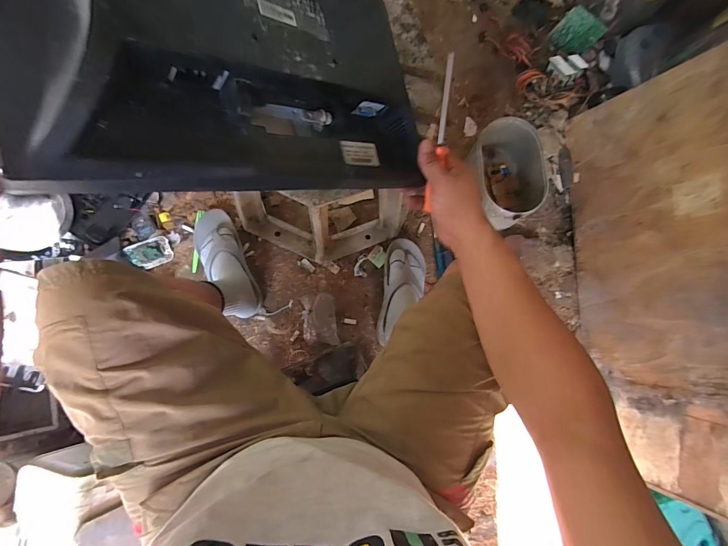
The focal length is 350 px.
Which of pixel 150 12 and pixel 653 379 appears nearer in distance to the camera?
pixel 150 12

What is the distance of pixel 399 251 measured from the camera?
882 millimetres

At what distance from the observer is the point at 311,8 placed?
0.300 m

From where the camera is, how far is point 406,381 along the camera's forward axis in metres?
0.410

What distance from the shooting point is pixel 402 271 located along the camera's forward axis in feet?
2.802

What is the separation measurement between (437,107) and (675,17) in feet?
3.370

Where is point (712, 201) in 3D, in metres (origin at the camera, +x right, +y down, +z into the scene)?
(0.709, -0.145, 0.710)

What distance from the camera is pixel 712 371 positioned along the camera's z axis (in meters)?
0.666

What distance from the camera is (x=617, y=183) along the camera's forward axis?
86.3 centimetres

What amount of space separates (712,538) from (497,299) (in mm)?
951

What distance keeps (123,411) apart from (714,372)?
97.2 centimetres

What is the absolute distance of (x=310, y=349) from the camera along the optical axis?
86.7cm

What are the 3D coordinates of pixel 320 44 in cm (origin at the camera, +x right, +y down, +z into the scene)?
(-3.7, -19.5, 29.8)

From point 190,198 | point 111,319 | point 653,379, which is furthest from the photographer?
point 190,198

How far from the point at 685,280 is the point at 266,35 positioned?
890 mm

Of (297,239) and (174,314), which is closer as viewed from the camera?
(174,314)

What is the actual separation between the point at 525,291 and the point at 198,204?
33.24 inches

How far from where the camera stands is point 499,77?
3.240ft

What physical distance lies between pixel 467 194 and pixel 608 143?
764 millimetres

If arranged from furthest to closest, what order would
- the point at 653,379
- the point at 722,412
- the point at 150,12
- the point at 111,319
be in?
the point at 653,379
the point at 722,412
the point at 111,319
the point at 150,12

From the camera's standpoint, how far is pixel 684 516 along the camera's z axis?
0.783 meters

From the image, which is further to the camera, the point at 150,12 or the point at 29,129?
the point at 150,12

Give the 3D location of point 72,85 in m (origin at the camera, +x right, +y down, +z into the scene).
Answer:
(-0.157, -0.101, 0.188)
